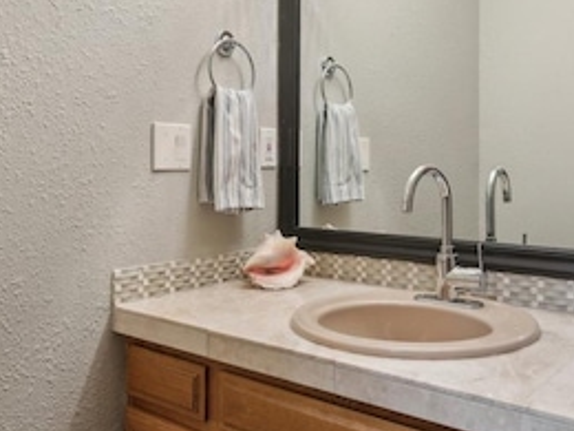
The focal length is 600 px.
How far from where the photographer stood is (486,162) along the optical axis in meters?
1.41

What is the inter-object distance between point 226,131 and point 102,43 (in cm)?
36

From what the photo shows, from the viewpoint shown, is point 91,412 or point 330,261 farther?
point 330,261

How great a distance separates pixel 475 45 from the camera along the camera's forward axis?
1.42 meters

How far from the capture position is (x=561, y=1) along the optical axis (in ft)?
4.16

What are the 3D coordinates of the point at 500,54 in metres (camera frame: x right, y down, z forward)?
(0.51, -0.39, 1.38)

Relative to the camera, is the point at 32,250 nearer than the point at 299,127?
Yes

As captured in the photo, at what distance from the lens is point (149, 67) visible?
1.43 m

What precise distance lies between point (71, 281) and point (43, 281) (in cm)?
6

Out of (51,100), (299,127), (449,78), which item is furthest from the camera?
(299,127)

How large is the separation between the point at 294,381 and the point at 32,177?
665mm

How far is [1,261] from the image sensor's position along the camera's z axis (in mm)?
1228

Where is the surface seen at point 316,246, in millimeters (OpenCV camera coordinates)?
(93, 82, 1727)

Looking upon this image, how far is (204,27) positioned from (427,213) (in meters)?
0.75

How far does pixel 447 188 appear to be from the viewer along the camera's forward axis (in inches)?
54.9

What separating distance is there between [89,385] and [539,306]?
101cm

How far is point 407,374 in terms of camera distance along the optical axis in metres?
0.92

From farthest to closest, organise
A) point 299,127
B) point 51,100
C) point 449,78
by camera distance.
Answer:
point 299,127, point 449,78, point 51,100

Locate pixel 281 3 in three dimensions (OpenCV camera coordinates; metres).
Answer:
(-0.01, -0.63, 1.75)

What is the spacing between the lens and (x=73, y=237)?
4.38 ft

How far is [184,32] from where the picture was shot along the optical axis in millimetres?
1495

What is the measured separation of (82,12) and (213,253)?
666 millimetres
